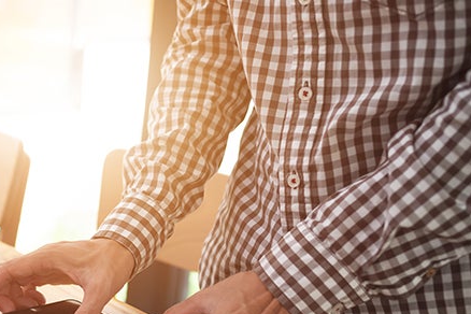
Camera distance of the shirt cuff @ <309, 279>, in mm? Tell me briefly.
Roughly 976 millimetres.
